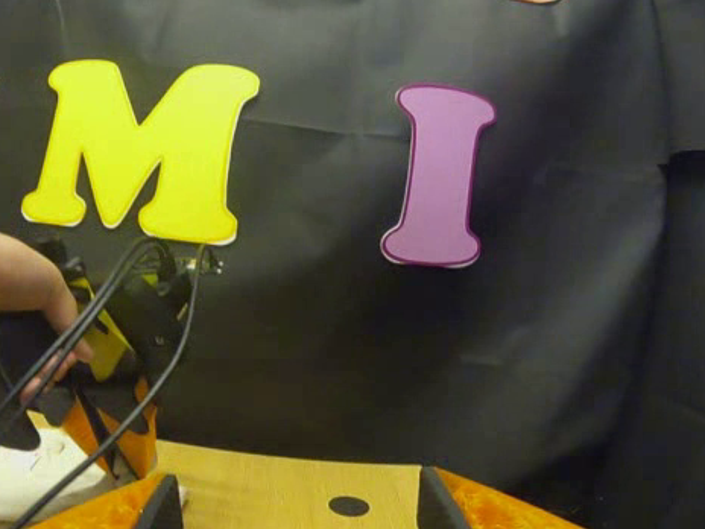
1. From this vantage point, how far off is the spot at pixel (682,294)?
64.1 cm.
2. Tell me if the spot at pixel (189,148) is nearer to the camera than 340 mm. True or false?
False.
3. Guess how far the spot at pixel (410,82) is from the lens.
69.7 cm.
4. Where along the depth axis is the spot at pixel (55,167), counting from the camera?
63.9 cm.
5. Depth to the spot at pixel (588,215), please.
73.2 cm.
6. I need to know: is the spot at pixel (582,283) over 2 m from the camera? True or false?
False.
